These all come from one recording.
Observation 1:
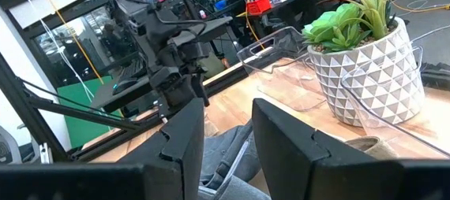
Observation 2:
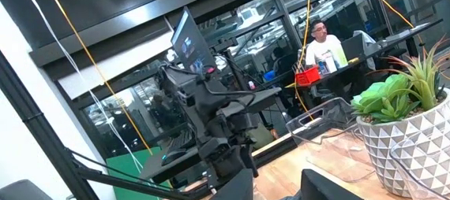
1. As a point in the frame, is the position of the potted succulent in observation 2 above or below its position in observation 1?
below
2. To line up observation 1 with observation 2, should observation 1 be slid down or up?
down
